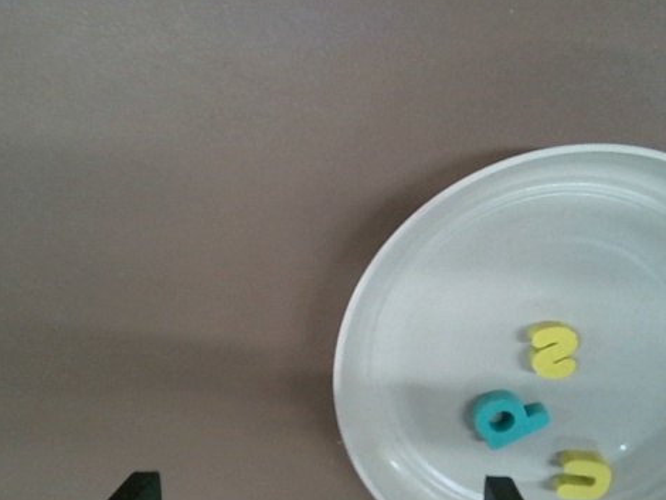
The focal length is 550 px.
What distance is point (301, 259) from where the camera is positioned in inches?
9.69

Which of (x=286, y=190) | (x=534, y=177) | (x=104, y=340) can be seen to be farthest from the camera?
(x=104, y=340)

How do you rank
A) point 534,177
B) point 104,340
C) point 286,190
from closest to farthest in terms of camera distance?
point 534,177, point 286,190, point 104,340

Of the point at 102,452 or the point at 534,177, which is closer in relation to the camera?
the point at 534,177

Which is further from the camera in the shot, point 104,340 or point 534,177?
point 104,340

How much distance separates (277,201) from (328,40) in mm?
69

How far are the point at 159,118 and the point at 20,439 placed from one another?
181mm

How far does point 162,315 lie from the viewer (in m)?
0.259

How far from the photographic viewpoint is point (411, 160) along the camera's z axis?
0.762 ft

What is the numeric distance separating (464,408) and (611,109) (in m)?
0.144

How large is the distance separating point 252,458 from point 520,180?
18.4cm

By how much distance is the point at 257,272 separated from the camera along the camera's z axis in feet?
0.819

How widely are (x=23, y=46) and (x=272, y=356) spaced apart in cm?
16.8

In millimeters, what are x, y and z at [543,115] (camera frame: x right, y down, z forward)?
(86, -55, 223)

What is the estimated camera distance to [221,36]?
22.9cm

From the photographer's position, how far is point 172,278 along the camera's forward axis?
254 mm

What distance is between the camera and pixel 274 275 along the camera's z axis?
24.9 centimetres

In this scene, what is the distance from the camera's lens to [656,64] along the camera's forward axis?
0.215 metres

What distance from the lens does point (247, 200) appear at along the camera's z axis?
0.797ft

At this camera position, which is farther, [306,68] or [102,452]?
[102,452]

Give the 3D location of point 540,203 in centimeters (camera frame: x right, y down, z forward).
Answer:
(8.5, -1.9, 22.1)

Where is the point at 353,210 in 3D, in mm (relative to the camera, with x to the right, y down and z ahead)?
(9, -17, 239)

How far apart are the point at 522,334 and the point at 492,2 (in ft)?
0.452
